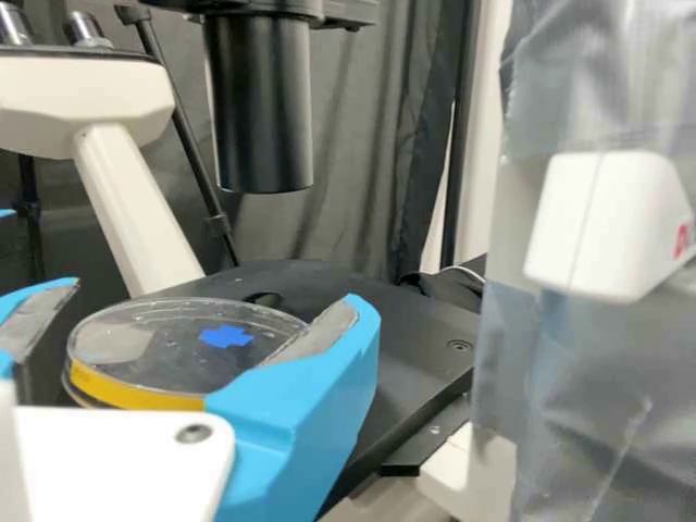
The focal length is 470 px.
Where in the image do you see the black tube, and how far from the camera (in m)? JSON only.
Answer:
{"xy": [260, 110], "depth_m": 0.196}

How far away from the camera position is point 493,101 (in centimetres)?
91.5

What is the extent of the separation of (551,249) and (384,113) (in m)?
0.910

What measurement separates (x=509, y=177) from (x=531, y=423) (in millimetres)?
63

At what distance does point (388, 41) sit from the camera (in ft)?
2.951

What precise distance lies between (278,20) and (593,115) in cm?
14.4

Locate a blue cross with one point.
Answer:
(226, 336)

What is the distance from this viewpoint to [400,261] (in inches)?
41.71

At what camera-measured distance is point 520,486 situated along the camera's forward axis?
0.128 meters

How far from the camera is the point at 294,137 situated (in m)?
0.206

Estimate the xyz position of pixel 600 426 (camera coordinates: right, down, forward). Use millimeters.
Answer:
(55, 37, 107)

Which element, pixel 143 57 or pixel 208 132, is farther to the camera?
pixel 208 132

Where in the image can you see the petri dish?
(153,343)

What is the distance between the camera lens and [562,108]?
0.294 feet

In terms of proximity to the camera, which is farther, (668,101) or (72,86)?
(72,86)

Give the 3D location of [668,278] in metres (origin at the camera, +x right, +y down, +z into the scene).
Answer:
(0.061, 0.004, 0.093)

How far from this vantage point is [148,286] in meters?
0.318

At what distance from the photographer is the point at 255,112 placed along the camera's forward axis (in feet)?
0.644

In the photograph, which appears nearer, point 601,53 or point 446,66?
point 601,53

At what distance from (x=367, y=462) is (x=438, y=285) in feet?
1.932
